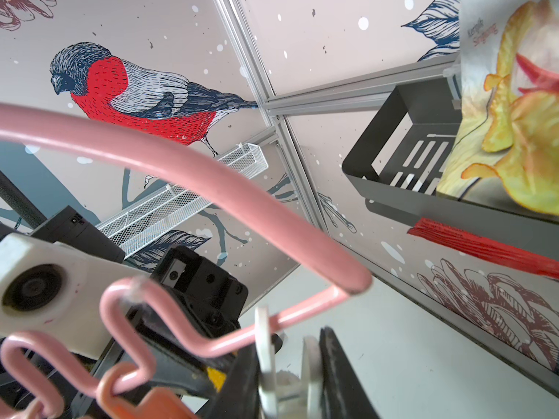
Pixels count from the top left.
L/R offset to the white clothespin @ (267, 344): Left by 0.7 cm.
